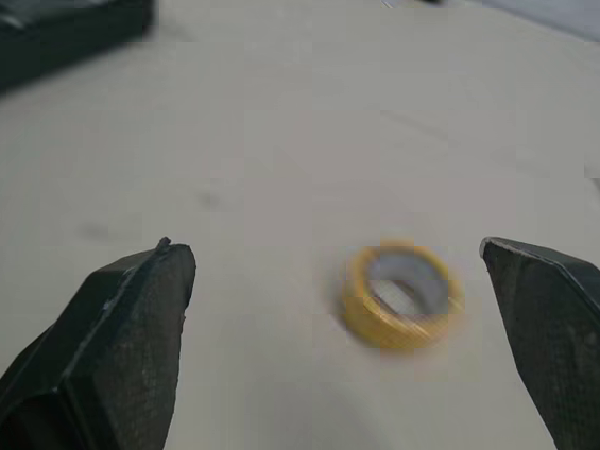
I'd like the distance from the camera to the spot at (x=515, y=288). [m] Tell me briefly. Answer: Around 0.084m.
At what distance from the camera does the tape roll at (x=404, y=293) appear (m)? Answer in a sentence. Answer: I'd say 0.180m.
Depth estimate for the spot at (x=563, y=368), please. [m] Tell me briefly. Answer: Around 0.068m.
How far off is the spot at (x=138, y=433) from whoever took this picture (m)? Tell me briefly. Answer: Looks like 0.064m.
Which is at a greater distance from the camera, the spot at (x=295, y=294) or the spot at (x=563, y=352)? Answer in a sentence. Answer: The spot at (x=295, y=294), it's more distant.
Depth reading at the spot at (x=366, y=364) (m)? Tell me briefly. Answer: Estimated at 0.159m.
